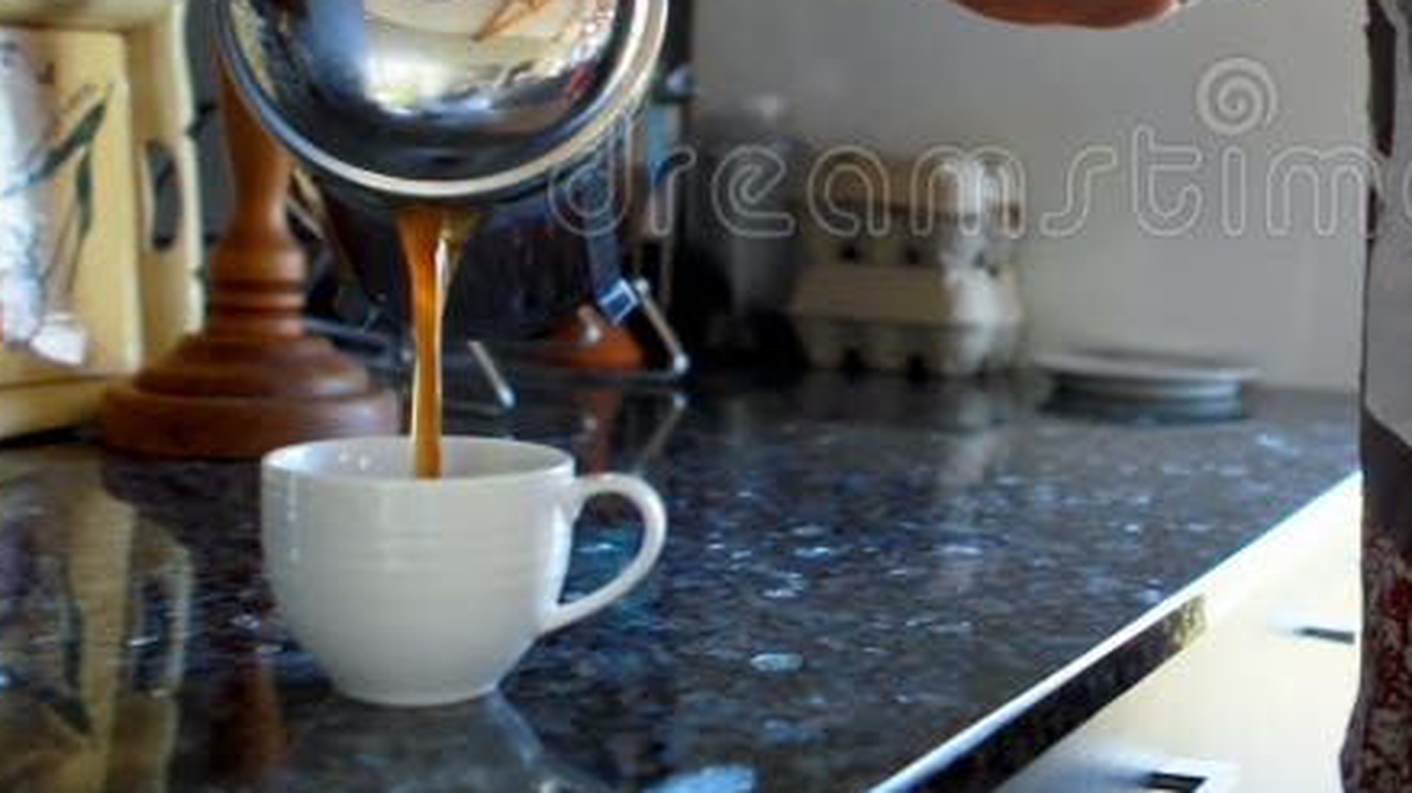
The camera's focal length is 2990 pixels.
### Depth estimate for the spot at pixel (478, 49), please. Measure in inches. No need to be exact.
32 inches from the camera.

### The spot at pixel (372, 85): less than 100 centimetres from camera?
yes

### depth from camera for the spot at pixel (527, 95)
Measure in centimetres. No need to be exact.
About 82 centimetres from the camera.

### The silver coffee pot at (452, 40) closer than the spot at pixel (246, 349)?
yes

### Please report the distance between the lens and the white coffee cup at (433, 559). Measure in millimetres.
Roughly 782 millimetres from the viewpoint.

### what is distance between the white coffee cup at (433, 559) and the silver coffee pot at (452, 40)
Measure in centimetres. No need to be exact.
Looks like 14 centimetres.

